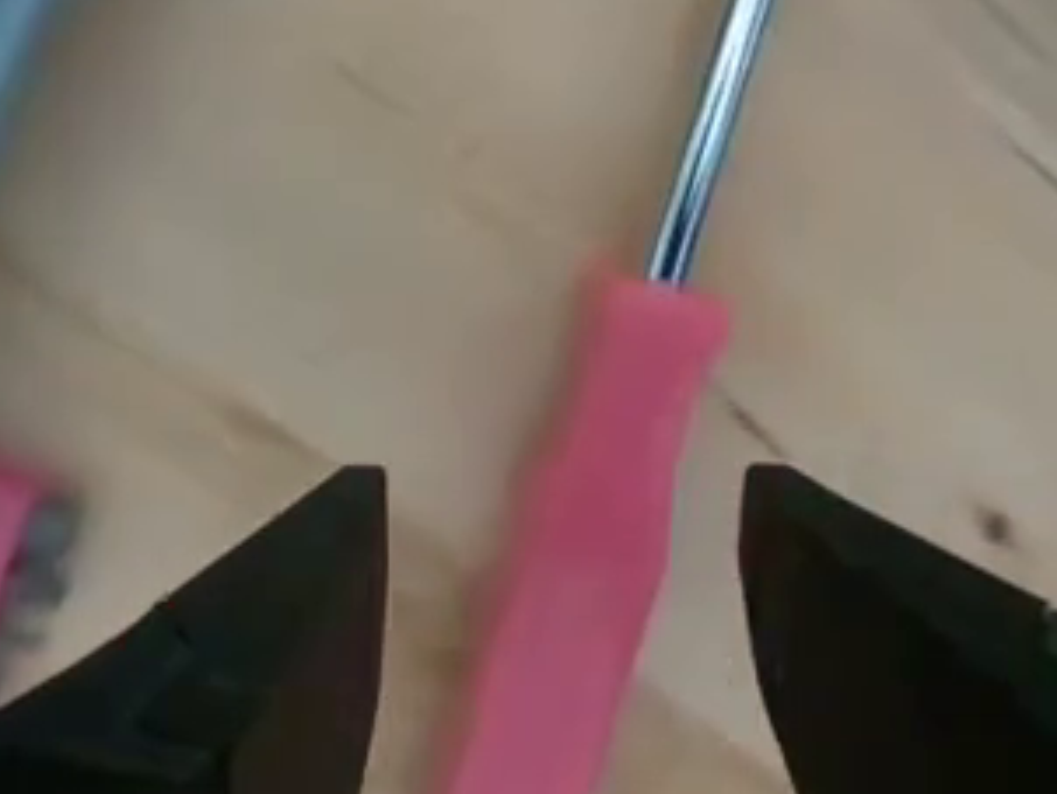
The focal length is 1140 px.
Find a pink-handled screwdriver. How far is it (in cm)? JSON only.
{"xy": [582, 568], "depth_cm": 14.7}
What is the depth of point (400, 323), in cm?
14.5
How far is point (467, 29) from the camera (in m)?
0.136
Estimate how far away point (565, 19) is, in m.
0.137
